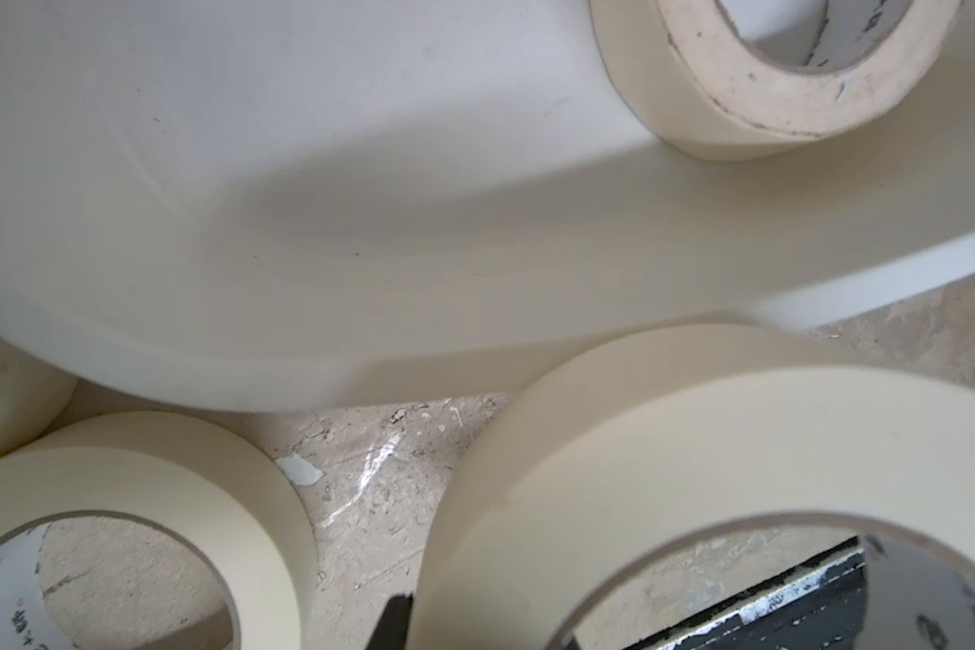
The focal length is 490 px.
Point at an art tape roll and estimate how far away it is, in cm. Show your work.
Location: (747, 65)
Endpoints: (596, 37), (946, 37)
Size in the image = 946 - 596 = 350 px
Real size ≈ 10.9 cm
Distance from the camera = focal length · real size / size in the image = 490 · 10.9 / 350 = 15.3 cm
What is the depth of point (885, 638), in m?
0.10
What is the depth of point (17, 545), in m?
0.16
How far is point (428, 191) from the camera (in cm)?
17.2
